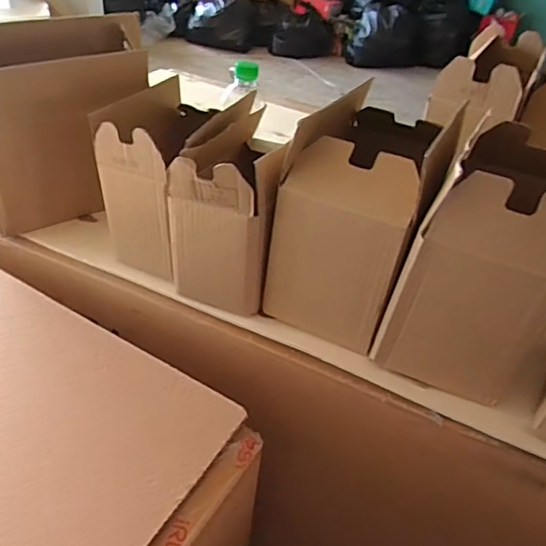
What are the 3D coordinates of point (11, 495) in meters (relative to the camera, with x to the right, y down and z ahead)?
(-0.210, 0.179, 0.396)

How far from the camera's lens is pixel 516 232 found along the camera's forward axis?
424mm

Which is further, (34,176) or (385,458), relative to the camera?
(34,176)

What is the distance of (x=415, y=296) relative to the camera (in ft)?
1.576

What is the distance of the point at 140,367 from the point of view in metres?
0.501

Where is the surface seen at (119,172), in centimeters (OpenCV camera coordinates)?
(-17.1, -11.1, 55.8)

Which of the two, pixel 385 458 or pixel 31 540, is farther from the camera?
pixel 385 458

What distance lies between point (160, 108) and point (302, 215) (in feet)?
0.954

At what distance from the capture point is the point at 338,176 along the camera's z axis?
489 millimetres

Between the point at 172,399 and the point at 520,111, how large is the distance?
663 millimetres

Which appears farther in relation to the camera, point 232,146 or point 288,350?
point 232,146

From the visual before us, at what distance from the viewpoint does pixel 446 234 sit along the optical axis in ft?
1.425

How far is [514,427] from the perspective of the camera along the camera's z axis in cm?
49.8

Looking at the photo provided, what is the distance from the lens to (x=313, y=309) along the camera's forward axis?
549mm

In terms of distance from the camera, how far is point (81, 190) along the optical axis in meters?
0.698

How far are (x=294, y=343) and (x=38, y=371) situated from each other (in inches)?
10.52

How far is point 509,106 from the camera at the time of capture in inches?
29.07

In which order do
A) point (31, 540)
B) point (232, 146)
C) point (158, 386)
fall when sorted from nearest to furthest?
1. point (31, 540)
2. point (158, 386)
3. point (232, 146)

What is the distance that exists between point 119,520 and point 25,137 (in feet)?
1.481

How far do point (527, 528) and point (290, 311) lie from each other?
1.116 ft

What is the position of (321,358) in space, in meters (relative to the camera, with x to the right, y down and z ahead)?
(0.053, 0.095, 0.557)

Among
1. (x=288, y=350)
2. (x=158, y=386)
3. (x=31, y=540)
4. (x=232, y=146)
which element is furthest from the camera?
(x=232, y=146)

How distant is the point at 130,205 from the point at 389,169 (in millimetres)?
292
